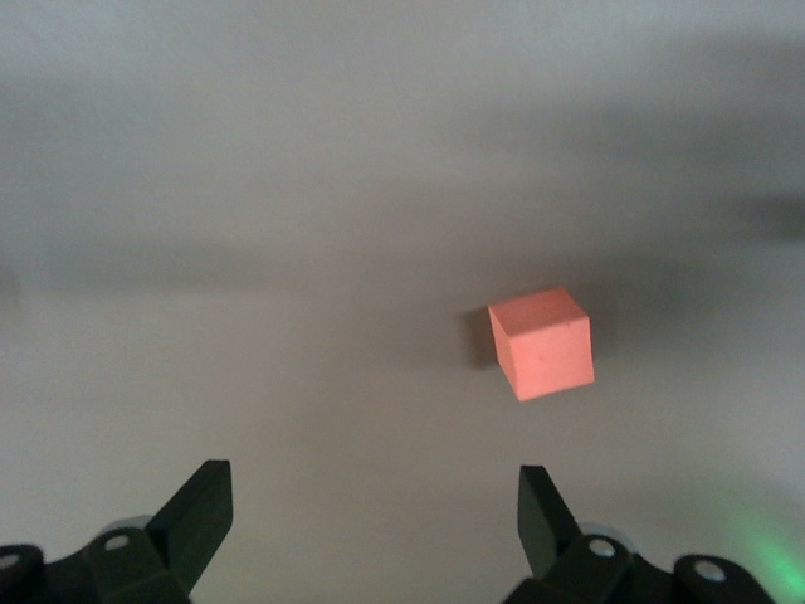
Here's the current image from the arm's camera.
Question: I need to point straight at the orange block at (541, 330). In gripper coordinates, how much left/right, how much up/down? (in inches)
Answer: Go 4.2 inches right and 1.1 inches up.

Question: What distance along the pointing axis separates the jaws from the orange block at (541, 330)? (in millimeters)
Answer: Roughly 192 millimeters ahead of the tips.

